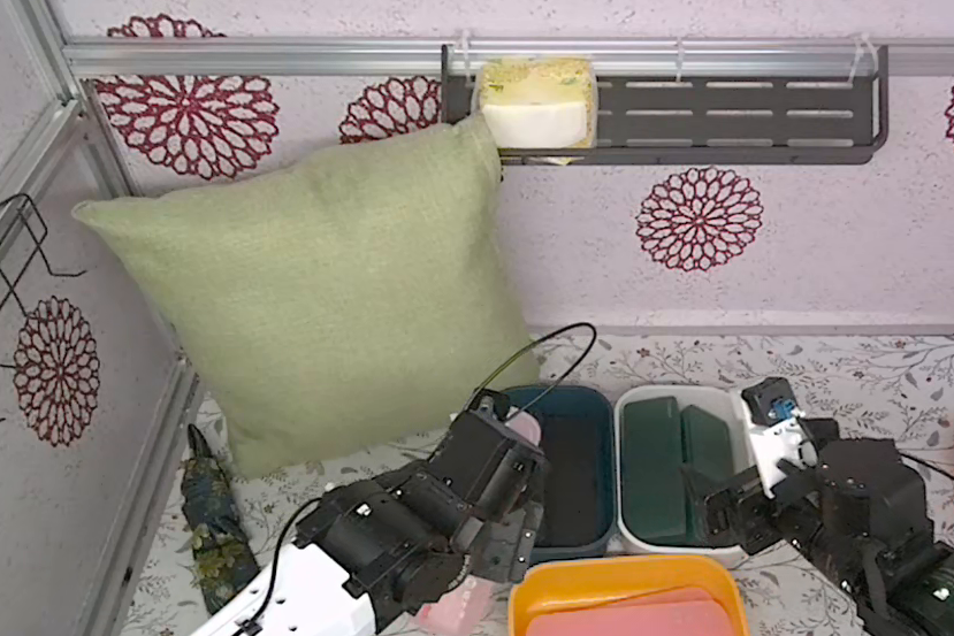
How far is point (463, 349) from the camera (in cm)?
99.2
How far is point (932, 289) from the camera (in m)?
1.24
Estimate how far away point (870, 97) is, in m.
0.95
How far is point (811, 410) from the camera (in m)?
1.16
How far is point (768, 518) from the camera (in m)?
0.69
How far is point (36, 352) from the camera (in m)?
0.94
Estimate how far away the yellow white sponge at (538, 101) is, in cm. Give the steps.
Edges: (481, 101), (595, 101)
Physical size ~ 12.3 cm
Size in the image = 595 - 481 = 114 px
Focal length ~ 860 px
Distance from the camera = focal length * physical size / size in the image = 860 * 12.3 / 114 = 92.8 cm
